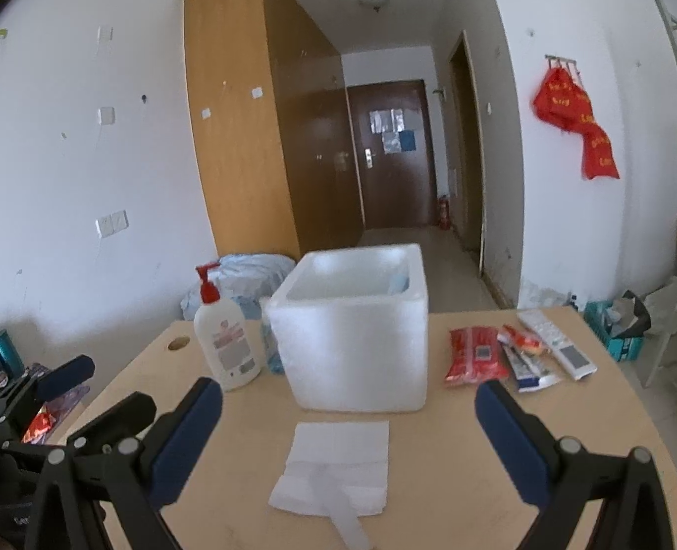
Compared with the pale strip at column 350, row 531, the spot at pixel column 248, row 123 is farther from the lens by 52.3 inches.
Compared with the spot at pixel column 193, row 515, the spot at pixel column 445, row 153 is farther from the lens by 129.3 inches.
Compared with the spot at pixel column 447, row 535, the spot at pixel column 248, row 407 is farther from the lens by 8.3 inches.
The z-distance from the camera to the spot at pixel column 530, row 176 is 48.9 inches.
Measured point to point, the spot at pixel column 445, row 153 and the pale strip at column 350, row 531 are 157.6 inches apart.
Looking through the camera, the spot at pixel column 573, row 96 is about 36.3 inches away.
